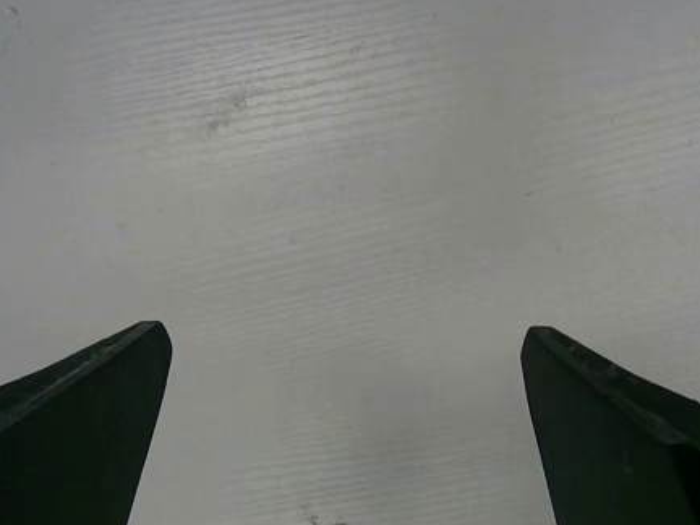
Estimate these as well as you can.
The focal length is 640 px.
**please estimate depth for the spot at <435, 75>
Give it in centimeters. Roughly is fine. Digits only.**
27

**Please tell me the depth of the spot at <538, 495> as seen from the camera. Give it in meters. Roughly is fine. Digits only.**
0.27

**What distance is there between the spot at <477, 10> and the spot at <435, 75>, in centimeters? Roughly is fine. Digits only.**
3

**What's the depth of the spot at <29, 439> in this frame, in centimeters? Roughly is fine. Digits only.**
9

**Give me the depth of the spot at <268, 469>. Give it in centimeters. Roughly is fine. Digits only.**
28

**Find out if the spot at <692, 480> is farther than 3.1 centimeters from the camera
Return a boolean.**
True

